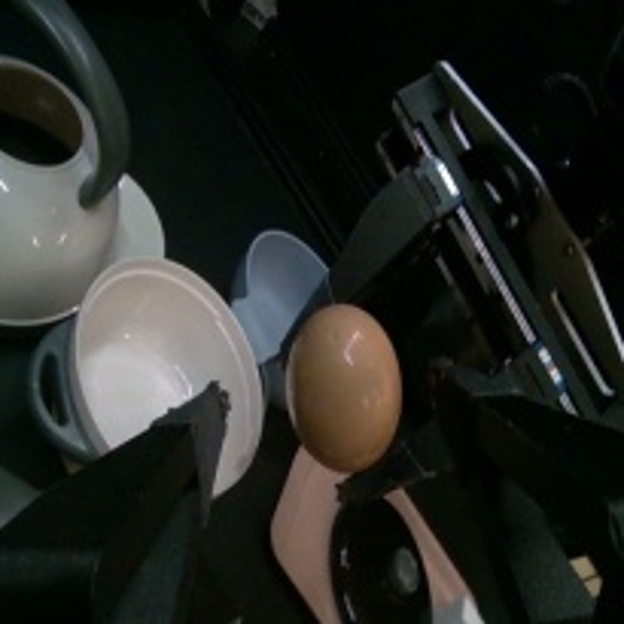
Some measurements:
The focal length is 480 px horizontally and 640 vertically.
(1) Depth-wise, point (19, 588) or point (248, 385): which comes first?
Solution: point (19, 588)
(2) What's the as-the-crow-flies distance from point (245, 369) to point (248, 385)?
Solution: 8mm
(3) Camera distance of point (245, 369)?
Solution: 310mm
